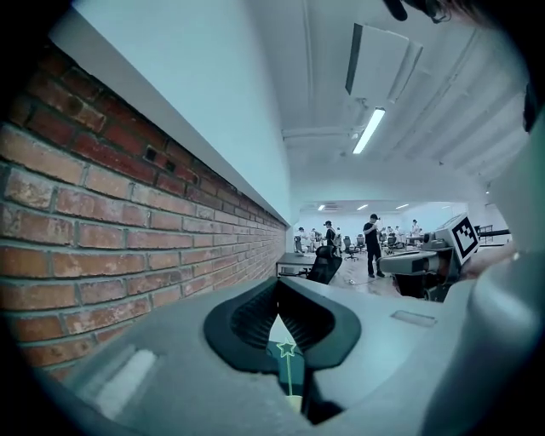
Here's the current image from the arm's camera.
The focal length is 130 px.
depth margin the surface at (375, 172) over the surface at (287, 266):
1.0 m
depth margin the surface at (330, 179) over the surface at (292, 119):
1.2 m
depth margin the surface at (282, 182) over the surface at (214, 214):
1.2 m
